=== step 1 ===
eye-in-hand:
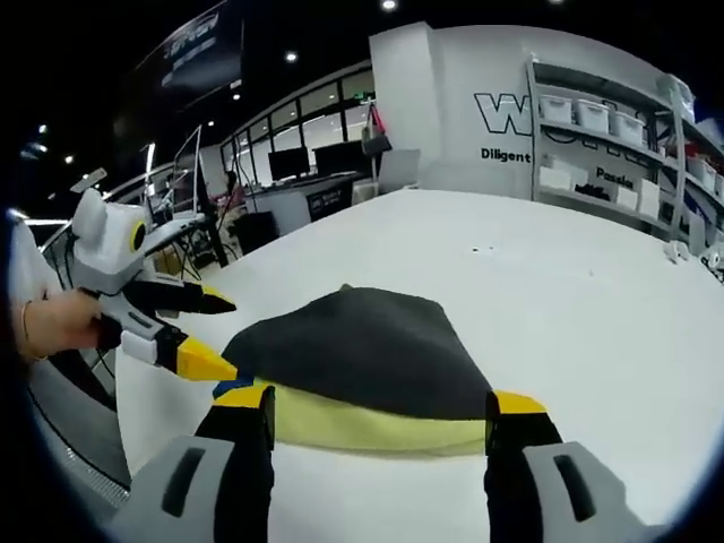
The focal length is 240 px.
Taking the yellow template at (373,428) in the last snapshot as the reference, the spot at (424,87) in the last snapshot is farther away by 161.8 centimeters.
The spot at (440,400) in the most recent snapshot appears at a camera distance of 14.4 centimeters.
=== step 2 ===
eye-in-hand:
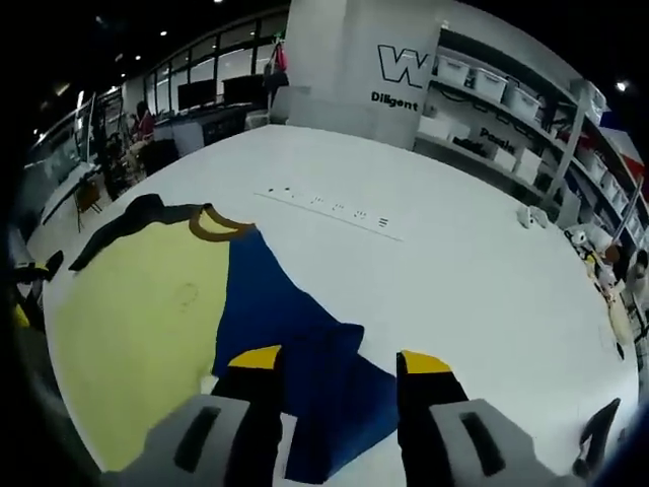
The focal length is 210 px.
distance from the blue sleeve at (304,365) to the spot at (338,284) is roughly 11.1 centimeters
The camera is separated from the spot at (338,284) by 26.1 centimeters.
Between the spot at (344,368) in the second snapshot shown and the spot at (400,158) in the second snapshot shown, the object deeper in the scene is the spot at (400,158) in the second snapshot shown.
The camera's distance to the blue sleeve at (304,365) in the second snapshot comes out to 17.9 centimeters.
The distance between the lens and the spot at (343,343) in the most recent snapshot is 18.5 centimeters.
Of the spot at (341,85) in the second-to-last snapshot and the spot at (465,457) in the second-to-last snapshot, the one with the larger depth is the spot at (341,85) in the second-to-last snapshot.
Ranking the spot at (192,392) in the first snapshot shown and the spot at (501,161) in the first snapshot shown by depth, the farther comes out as the spot at (501,161) in the first snapshot shown.
